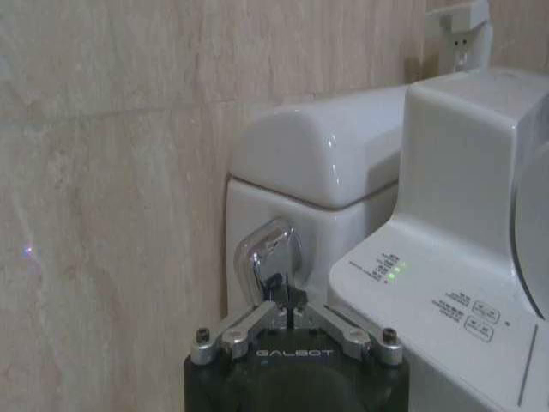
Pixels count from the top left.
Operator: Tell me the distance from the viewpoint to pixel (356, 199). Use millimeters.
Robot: I'd estimate 251 millimeters.
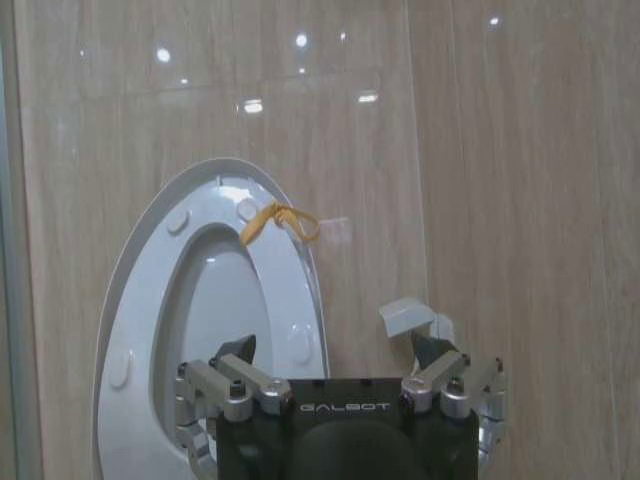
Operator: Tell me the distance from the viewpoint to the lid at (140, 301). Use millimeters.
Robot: I'd estimate 574 millimeters.
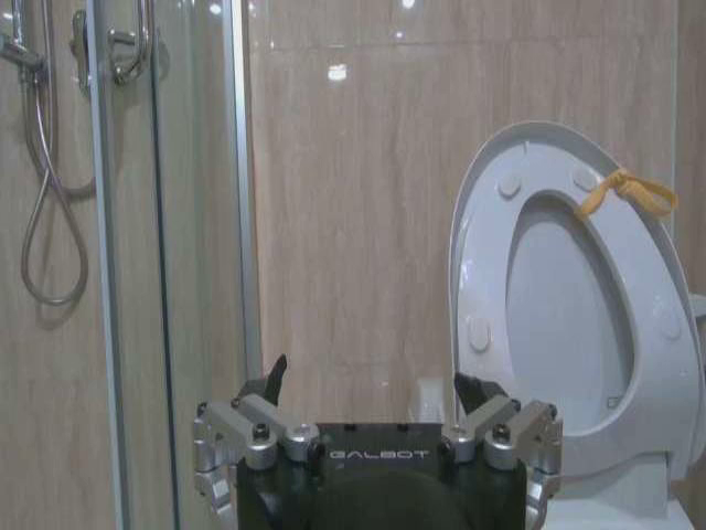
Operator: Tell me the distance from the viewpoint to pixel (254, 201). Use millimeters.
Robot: I'd estimate 924 millimeters.
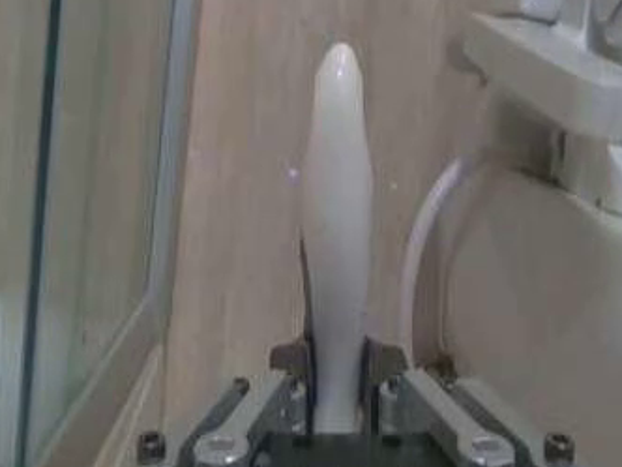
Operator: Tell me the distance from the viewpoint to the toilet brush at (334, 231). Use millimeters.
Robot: I'd estimate 177 millimeters.
